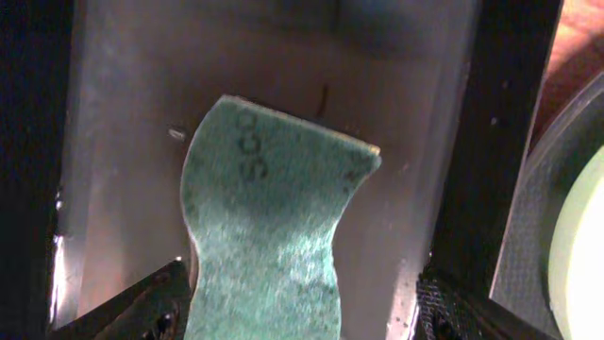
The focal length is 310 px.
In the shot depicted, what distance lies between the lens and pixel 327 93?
0.462ft

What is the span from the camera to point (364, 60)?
142 mm

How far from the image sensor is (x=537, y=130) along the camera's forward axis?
16.0 cm

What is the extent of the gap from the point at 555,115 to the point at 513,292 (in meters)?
0.100

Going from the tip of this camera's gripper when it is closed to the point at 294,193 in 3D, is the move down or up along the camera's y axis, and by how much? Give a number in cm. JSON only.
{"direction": "up", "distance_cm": 2.5}

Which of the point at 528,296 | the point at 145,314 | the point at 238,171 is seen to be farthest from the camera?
the point at 528,296

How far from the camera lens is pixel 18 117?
0.337ft

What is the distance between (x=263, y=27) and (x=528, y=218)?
0.171 meters

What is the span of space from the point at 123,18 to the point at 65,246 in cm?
9.8

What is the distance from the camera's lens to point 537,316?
178 millimetres

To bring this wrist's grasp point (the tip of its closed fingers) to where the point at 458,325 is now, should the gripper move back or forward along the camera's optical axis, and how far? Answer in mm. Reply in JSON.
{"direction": "back", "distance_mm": 23}

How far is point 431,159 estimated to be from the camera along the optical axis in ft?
0.499

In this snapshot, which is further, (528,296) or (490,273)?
(528,296)

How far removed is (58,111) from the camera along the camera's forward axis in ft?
0.382

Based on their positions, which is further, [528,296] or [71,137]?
[528,296]

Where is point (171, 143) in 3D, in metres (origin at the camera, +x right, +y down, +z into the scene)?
(-0.057, -0.012, 0.133)

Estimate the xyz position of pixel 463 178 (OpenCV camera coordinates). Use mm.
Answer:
(74, 3, 141)

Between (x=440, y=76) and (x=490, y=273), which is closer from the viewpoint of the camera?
(x=490, y=273)

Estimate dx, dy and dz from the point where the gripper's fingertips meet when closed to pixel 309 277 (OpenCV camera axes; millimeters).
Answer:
(3, 10, 29)

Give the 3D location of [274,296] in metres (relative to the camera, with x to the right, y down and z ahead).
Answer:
(-0.012, 0.049, 0.120)

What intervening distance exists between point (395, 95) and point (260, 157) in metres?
0.076

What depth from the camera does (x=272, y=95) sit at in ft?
0.450

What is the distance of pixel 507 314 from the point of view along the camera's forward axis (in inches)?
2.47

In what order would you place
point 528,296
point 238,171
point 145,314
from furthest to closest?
point 528,296
point 238,171
point 145,314

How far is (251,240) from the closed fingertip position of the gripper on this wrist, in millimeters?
28

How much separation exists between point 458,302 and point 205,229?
0.281 ft

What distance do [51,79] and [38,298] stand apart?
0.279 feet
